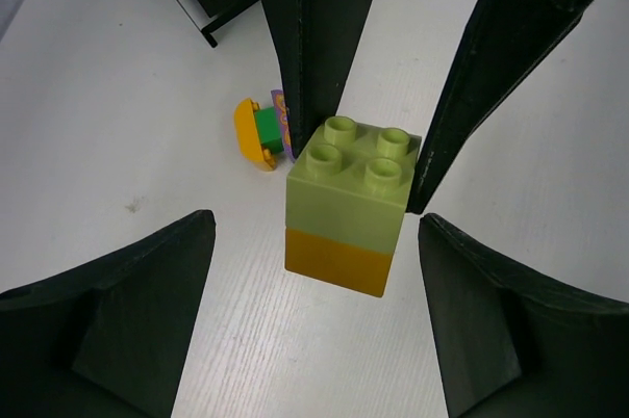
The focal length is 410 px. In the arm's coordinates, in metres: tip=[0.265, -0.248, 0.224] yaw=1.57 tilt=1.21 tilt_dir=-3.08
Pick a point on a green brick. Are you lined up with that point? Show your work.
Green brick: at (349, 181)
Where the gripper would land if it went straight down: (313, 221)
Gap right in the picture ≈ 0.018 m
Gap up in the picture ≈ 0.000 m
Picture right, in the arm's axes = (cos(yaw), sin(yaw)) = (cos(1.57), sin(1.57)) = (0.001, 1.000)
Picture up, in the arm's axes = (-sin(yaw), cos(yaw)) = (-1.000, 0.001)
Move = gap right · picture right + gap up · picture up = 0.018 · (0.001, 1.000) + 0.000 · (-1.000, 0.001) = (0.000, 0.018) m
Goal = tip + move = (0.265, -0.248) + (0.000, 0.018) = (0.265, -0.230) m
Distance to move = √(0.000² + 0.018²) = 0.018 m
Lined up (within 0.02 m)? 0.018 < 0.02, so yes
